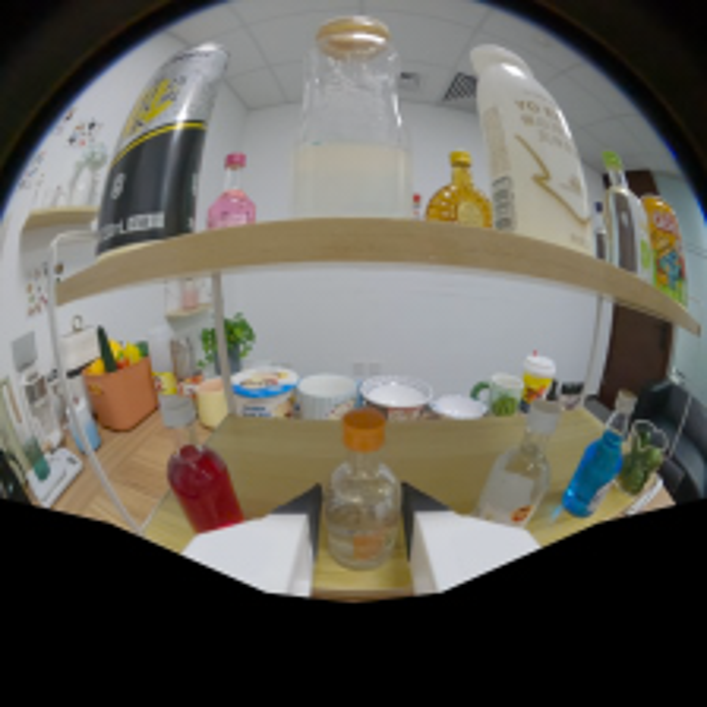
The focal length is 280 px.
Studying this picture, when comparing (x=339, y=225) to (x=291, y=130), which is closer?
(x=339, y=225)

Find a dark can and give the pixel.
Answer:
[159,149]

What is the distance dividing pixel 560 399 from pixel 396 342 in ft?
4.755

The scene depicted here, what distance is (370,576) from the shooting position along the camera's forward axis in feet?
0.391

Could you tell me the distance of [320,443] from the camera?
0.834ft

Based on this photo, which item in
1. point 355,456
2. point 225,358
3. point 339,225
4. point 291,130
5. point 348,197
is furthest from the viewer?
point 291,130

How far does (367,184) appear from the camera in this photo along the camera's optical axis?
0.254 ft

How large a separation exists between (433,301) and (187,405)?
1.923 m

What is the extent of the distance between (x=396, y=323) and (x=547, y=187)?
188.4 cm

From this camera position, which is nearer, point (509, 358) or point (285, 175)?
point (285, 175)

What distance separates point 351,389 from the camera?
21.58 inches

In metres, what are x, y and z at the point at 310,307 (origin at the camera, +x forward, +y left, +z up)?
(1.914, 0.302, 0.337)

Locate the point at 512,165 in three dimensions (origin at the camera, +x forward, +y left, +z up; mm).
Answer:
(78, -66, 79)

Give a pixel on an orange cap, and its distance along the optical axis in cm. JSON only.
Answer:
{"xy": [364, 430], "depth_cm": 10.4}

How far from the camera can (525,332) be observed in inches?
75.63

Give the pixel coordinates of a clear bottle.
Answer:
(519, 478)

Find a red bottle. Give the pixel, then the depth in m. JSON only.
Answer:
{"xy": [203, 484], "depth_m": 0.117}

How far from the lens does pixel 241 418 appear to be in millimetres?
294

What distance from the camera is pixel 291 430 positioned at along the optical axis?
274 mm

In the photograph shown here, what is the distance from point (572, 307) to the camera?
6.023ft

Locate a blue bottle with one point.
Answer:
(598,468)

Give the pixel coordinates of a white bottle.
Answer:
(531, 149)

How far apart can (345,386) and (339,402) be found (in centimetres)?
6.5
